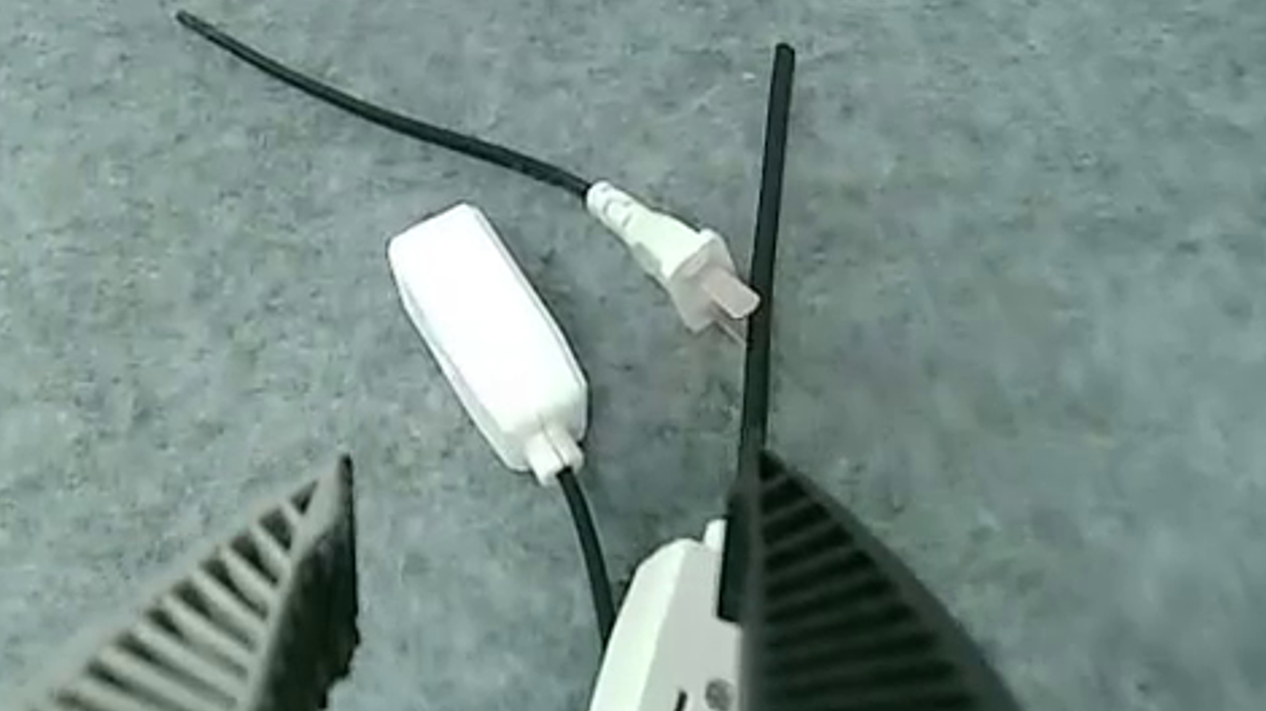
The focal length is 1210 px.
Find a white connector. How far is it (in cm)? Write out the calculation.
Location: (494, 337)
Opposite edges: (423, 222), (572, 466)
Span in the image = √((572 - 423)² + (466 - 222)²) = 286 px
Actual span ≈ 5.8 cm
Distance from the camera = focal length · actual span / span in the image = 1210 · 5.8 / 286 = 24.5 cm
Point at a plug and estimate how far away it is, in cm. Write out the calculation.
Location: (685, 257)
Opposite edges: (626, 191), (742, 327)
Span in the image = √((742 - 626)² + (327 - 191)²) = 179 px
Actual span ≈ 3.9 cm
Distance from the camera = focal length · actual span / span in the image = 1210 · 3.9 / 179 = 26.4 cm
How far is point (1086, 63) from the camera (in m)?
0.284
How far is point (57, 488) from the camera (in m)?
0.258
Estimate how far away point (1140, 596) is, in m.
0.219
